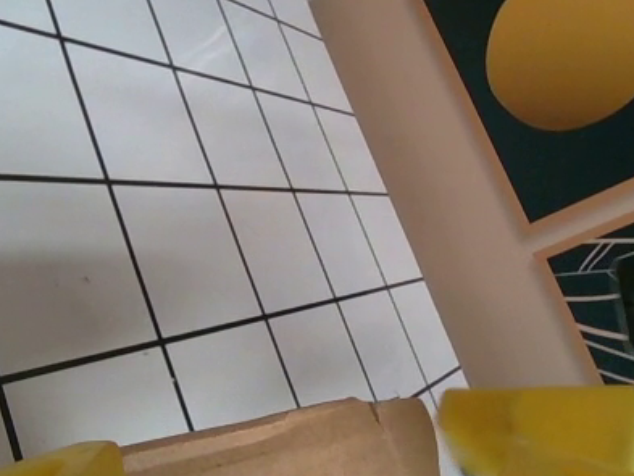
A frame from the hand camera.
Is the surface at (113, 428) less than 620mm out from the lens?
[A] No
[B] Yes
B

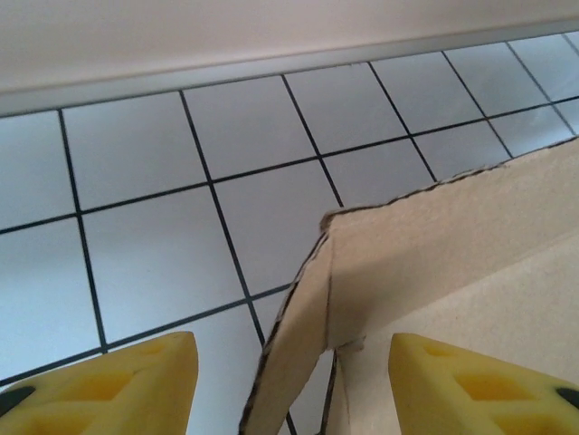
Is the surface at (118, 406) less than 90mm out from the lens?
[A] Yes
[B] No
A

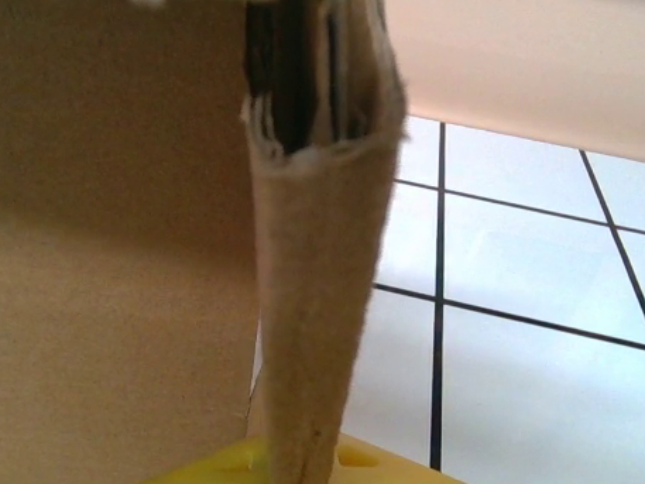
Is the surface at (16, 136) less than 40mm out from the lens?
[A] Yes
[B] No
B

